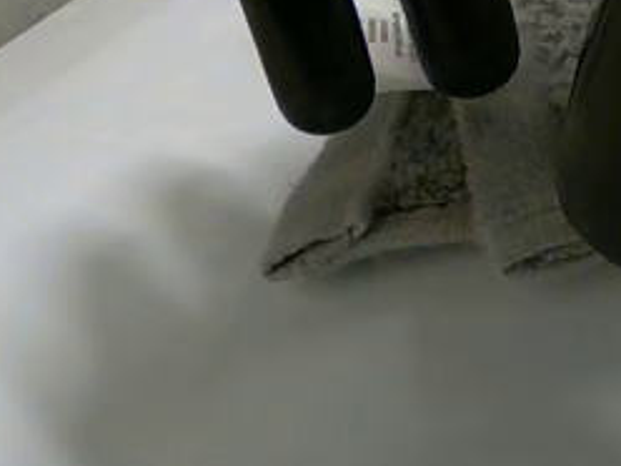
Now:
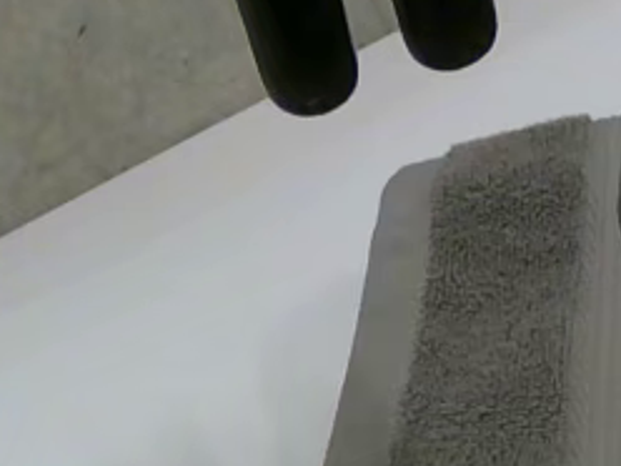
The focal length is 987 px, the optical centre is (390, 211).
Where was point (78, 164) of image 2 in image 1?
out of view
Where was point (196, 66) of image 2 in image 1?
out of view
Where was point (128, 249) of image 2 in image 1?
out of view
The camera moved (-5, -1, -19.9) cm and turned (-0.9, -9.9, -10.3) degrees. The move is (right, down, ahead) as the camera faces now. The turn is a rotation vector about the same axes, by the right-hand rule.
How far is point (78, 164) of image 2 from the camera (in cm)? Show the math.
Same point in image 1: out of view, so can't triangulate
Depth by eye ≈ 68.2 cm
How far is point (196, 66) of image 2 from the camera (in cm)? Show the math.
Same point in image 1: out of view, so can't triangulate
Depth by eye ≈ 69.6 cm
